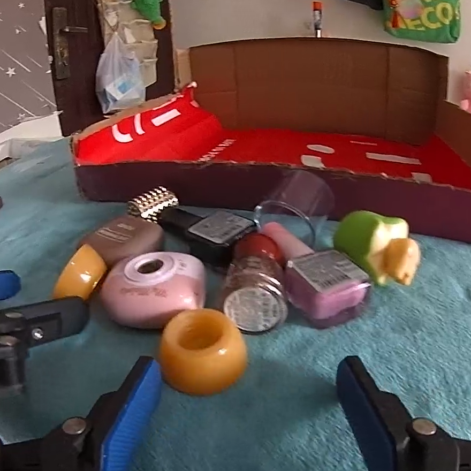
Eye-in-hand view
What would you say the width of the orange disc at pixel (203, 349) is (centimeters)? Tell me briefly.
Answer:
3.4cm
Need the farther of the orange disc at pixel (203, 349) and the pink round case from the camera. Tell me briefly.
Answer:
Probably the pink round case.
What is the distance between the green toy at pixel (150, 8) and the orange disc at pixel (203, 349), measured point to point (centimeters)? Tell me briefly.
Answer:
Best guess: 140.5cm.
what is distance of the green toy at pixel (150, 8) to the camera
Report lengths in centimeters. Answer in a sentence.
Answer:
Its depth is about 92.6cm.
